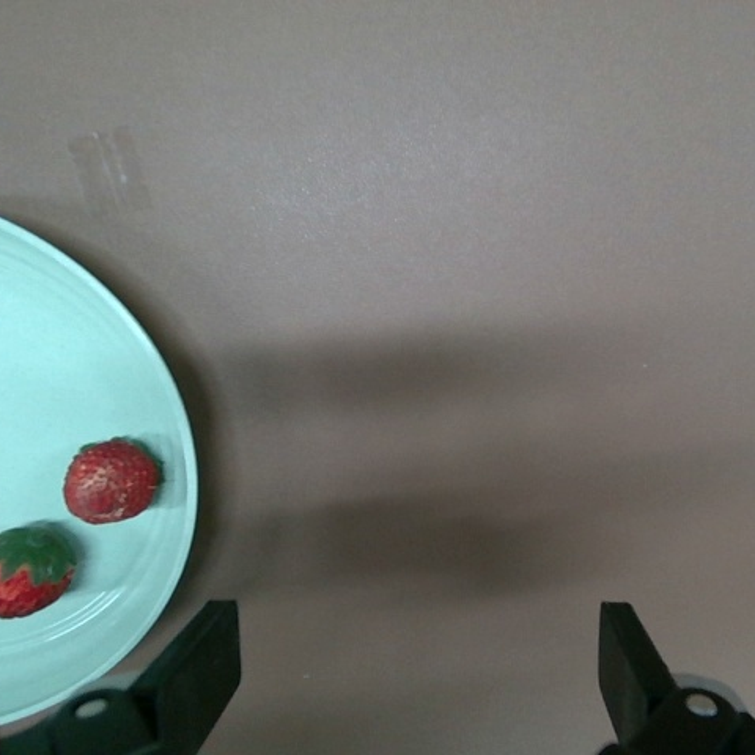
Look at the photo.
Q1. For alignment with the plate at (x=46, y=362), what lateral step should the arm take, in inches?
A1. It comes to 5.7 in to the left.

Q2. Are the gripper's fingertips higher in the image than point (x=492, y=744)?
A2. Yes.

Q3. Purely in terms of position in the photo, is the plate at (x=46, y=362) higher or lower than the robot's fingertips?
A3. In the photo, the plate at (x=46, y=362) appears higher than the robot's fingertips.

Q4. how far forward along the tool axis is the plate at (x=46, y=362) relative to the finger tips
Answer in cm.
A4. Something like 6.8 cm.

